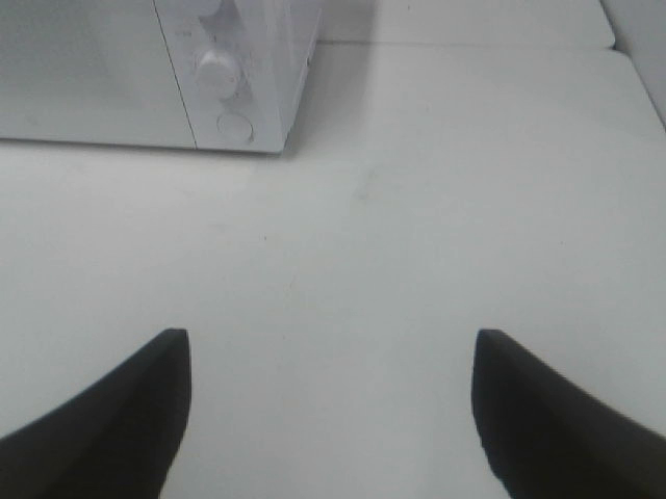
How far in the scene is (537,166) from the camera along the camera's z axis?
20.74 inches

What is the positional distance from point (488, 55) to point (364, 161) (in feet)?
0.852

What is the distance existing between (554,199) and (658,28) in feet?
0.901

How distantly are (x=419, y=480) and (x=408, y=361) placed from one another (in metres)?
0.083

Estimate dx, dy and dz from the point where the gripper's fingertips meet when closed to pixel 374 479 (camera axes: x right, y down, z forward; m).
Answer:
(0.026, 0.129, 0.213)

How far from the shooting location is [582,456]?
2.99 inches

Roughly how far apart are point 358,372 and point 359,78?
1.295 ft

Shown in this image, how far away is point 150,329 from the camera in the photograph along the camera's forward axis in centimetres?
41.7

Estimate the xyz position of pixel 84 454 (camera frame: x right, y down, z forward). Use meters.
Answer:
(-0.032, 0.030, 0.069)

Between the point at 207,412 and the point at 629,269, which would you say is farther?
the point at 629,269

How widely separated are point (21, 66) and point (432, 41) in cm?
48.4

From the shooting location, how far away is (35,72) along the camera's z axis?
49.3cm

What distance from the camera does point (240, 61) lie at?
1.504ft

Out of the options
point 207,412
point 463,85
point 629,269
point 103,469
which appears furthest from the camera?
point 463,85

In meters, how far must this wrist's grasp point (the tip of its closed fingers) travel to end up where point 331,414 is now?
0.263

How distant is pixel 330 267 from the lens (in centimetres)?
45.0

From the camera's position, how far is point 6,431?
0.366 metres

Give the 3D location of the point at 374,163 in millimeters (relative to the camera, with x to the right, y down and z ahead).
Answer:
(43, -68, 539)

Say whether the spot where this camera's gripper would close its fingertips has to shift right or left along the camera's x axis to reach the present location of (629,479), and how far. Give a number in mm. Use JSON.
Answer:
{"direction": "right", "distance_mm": 37}

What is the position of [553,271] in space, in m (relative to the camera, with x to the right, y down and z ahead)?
(0.184, 0.036, 0.437)

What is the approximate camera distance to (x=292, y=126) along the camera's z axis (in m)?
0.587

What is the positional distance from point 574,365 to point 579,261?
0.102m

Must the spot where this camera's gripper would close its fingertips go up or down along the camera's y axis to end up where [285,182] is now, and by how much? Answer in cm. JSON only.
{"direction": "up", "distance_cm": 7.9}

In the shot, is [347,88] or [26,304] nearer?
[26,304]

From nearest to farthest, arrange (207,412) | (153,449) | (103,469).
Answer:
(103,469) < (153,449) < (207,412)

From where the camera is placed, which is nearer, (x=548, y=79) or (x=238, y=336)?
(x=238, y=336)

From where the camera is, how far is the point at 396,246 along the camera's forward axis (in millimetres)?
462
